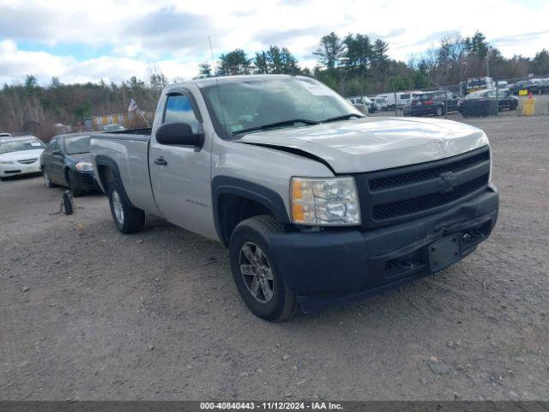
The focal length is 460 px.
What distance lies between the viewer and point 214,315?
154 inches

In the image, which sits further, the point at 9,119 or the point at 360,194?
the point at 9,119

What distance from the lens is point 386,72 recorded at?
75.2 m

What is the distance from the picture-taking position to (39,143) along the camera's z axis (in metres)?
16.5

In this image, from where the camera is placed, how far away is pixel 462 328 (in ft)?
11.0

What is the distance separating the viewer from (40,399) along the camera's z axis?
2.99 meters

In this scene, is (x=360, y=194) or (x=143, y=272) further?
(x=143, y=272)

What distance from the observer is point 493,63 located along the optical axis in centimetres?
6700

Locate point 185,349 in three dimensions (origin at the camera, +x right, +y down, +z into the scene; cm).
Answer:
(-66, 106, 342)

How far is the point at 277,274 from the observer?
3311 millimetres

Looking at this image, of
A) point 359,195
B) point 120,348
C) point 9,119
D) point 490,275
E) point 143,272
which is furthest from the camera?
point 9,119

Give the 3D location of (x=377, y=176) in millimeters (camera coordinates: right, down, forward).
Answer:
(667, -191, 2988)

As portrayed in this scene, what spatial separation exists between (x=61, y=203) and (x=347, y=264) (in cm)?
756

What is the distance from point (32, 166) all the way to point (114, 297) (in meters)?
12.9

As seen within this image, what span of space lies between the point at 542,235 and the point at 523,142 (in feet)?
29.2

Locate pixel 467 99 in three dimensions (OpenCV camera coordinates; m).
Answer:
(10.22, -5.62, 24.56)

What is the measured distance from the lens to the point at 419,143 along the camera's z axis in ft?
10.6

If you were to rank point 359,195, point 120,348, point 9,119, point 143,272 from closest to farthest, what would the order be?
point 359,195
point 120,348
point 143,272
point 9,119

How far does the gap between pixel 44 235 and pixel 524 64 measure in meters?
77.9

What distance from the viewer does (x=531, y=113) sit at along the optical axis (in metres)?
22.1

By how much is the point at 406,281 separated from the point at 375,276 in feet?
1.18

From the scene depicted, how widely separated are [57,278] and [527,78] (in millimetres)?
24461

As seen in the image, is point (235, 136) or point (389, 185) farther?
point (235, 136)
